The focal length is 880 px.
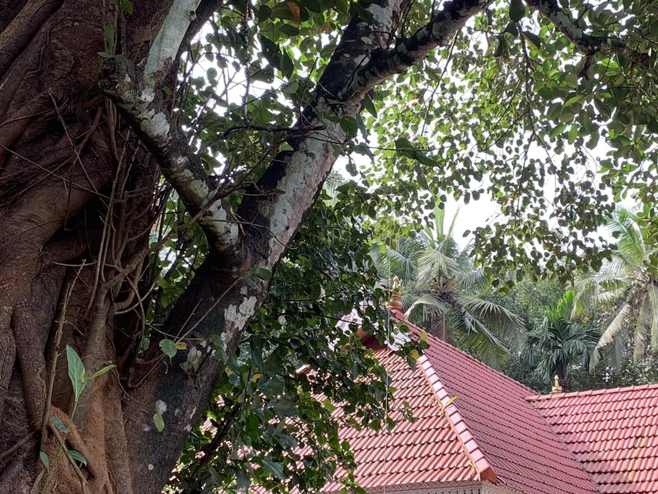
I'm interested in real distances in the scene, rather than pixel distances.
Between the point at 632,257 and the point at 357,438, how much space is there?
18.8 metres

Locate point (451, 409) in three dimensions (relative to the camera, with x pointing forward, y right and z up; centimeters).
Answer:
(952, 133, -176)

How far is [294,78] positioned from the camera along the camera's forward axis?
338cm

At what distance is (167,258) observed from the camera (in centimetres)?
388

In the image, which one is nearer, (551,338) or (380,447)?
(380,447)

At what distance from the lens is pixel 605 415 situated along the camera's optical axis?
42.7 ft

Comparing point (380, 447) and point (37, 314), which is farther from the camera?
point (380, 447)

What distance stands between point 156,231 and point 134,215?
321mm

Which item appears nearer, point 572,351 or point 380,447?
point 380,447

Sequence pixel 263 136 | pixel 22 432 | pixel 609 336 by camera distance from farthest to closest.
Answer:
1. pixel 609 336
2. pixel 263 136
3. pixel 22 432

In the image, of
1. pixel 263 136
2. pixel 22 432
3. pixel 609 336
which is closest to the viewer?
pixel 22 432

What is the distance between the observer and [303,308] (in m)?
4.61

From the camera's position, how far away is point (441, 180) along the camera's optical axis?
763 cm

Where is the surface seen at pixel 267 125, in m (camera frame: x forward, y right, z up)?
(3.29, -0.23, 0.45)

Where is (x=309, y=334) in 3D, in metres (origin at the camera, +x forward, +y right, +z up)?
(4.53, -0.09, -0.44)

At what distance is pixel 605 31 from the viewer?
4.07 m

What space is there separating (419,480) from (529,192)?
9.63ft

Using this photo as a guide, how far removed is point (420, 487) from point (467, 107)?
353 cm

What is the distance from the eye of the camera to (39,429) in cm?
256

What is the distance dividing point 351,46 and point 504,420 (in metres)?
8.53

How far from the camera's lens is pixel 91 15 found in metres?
2.92

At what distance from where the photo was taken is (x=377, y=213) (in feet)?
24.4

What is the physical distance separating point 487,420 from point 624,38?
22.8ft
